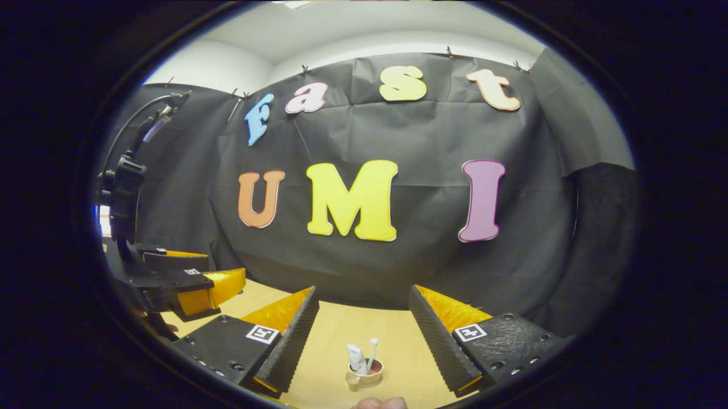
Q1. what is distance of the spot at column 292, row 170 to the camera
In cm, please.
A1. 67.6 centimeters

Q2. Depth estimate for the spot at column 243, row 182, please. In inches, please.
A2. 27.8 inches

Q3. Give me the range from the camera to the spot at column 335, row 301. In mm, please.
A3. 675 millimeters

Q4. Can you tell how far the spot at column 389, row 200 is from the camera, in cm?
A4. 60.1 centimeters

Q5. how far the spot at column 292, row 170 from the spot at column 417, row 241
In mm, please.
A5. 570 millimeters

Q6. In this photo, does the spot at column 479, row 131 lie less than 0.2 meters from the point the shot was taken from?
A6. no

